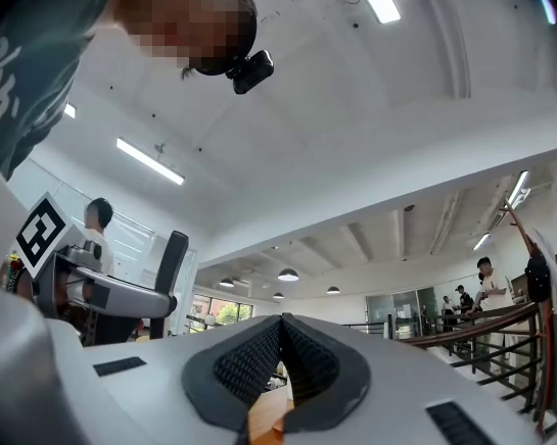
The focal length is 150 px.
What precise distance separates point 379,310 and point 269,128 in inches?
271.52

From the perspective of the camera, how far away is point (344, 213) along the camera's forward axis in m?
1.481

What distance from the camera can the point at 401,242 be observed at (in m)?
4.028

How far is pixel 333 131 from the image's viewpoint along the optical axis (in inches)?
91.32

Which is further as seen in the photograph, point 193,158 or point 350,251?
point 350,251

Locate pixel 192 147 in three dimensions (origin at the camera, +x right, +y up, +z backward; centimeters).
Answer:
(-161.0, 144.3, -261.2)

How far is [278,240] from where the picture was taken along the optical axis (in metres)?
2.042

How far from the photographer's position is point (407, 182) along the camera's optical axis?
3.882 feet

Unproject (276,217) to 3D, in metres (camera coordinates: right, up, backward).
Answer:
(-0.029, 0.065, -2.160)

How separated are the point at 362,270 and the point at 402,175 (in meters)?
5.564

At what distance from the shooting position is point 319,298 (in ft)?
19.971

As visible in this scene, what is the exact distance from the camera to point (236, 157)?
283.5cm

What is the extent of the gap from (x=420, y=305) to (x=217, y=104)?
27.780 feet

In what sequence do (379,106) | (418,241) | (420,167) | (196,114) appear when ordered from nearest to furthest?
(420,167), (379,106), (196,114), (418,241)

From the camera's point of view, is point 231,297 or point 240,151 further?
point 231,297

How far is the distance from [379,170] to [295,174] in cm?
125.2

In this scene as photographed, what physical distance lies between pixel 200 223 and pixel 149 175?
1562mm

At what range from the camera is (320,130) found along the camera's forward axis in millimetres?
2352

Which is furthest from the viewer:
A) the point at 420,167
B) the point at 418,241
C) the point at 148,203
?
the point at 418,241

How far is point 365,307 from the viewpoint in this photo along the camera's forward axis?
4.925 m

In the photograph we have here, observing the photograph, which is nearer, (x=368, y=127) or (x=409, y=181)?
(x=409, y=181)

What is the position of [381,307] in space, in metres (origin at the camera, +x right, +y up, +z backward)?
(4.073, -3.279, -4.830)

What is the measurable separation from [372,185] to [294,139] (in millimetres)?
1633
